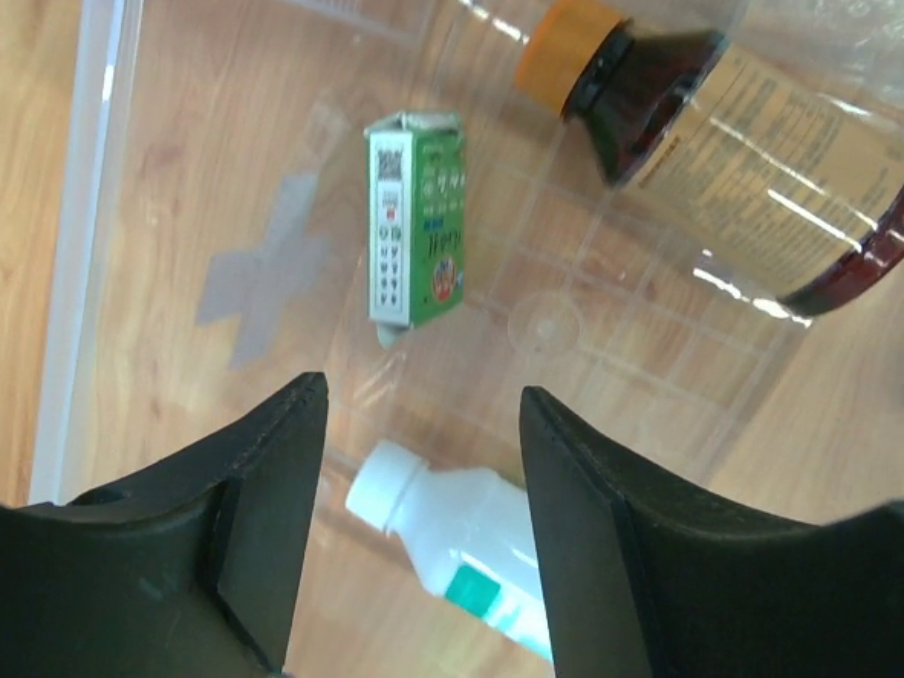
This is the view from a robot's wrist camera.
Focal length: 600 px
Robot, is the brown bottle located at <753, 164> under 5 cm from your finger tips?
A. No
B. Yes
A

